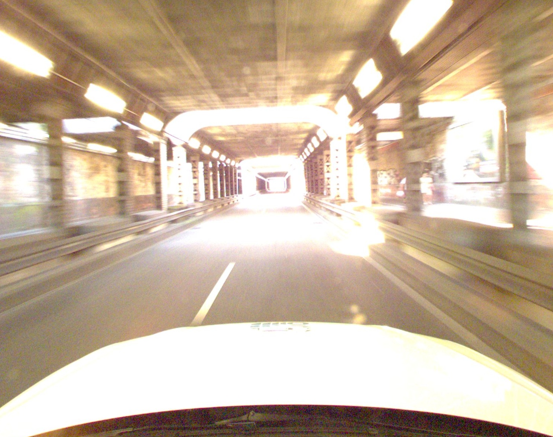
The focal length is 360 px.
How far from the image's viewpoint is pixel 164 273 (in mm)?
6968

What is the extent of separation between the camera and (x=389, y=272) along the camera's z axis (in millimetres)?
6419

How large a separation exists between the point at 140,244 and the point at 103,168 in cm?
1486

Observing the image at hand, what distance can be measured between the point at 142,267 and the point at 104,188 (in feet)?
56.5

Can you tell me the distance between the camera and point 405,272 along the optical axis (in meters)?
5.92

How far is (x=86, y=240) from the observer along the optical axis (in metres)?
8.04

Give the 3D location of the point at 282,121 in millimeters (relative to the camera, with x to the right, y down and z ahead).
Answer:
(253, -4852, 17904)

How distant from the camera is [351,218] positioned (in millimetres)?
12350

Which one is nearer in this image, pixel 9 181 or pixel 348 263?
pixel 348 263

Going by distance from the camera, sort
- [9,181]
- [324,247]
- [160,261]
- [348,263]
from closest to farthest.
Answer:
[348,263] → [160,261] → [324,247] → [9,181]

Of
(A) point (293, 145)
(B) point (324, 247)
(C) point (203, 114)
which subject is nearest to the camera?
(B) point (324, 247)

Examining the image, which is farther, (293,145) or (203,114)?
(293,145)

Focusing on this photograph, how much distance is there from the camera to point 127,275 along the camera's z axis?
6975 mm

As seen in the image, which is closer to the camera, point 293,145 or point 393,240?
point 393,240

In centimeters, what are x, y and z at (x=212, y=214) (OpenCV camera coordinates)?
(-380, -30, 2121)

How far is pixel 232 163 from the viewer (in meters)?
36.7

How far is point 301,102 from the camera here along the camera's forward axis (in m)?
13.8

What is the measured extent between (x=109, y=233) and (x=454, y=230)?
7857mm

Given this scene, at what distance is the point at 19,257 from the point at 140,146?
1988 cm

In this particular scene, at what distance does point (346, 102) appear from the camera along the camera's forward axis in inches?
469

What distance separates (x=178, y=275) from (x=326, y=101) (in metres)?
9.65

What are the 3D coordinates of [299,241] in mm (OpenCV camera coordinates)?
(627, 607, 10307)

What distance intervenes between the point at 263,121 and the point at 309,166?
13689mm
